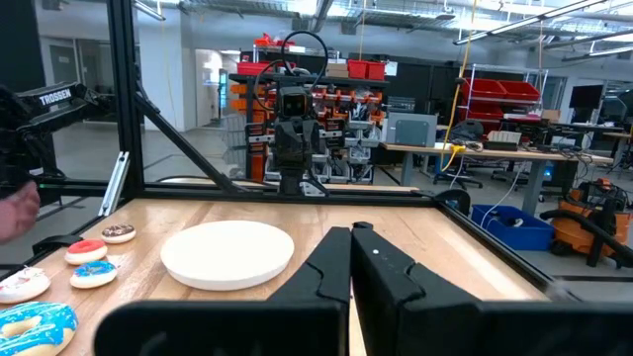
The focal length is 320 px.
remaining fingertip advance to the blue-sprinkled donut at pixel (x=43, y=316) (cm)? approx. 14.3 cm
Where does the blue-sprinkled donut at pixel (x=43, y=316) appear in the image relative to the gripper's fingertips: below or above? below
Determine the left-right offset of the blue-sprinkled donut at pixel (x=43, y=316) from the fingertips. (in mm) 274 mm to the left
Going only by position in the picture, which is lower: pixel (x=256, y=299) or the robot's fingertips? pixel (x=256, y=299)
